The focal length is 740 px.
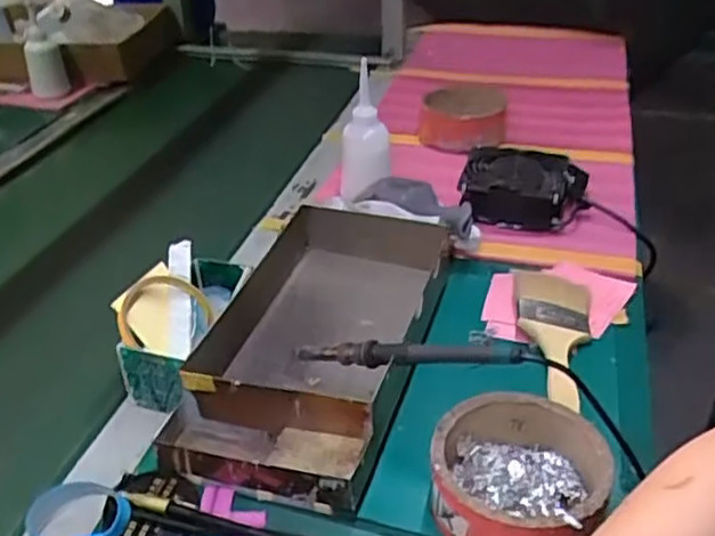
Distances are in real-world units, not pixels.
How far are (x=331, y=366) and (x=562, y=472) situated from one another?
202 millimetres

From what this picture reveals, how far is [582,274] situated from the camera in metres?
0.794

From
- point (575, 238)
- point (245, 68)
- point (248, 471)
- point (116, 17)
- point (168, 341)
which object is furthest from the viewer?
point (245, 68)

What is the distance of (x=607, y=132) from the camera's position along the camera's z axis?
44.23 inches

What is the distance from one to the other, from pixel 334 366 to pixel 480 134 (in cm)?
55.3

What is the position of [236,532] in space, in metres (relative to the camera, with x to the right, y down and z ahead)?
(-0.086, 0.188, 0.527)

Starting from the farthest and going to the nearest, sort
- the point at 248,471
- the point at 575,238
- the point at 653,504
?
the point at 575,238
the point at 248,471
the point at 653,504

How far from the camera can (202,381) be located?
0.574m

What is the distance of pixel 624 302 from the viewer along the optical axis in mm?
756

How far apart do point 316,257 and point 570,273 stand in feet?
0.891

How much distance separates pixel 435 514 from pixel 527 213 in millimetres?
433

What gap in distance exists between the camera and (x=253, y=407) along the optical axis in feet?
1.889

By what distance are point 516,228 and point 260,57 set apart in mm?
740

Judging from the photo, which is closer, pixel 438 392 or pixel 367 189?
pixel 438 392

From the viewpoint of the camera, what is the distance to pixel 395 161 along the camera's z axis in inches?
40.42

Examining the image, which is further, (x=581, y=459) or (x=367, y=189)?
(x=367, y=189)

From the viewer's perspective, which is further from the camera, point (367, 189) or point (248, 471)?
point (367, 189)

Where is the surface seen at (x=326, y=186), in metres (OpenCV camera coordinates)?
(-0.039, -0.102, 0.932)

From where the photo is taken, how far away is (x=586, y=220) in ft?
2.968

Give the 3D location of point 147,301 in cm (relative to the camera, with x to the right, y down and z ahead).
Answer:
(-18.3, 2.9, 64.3)

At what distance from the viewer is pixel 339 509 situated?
1.763 ft

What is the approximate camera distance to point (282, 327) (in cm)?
71.1

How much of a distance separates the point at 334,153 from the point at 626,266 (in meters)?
0.416
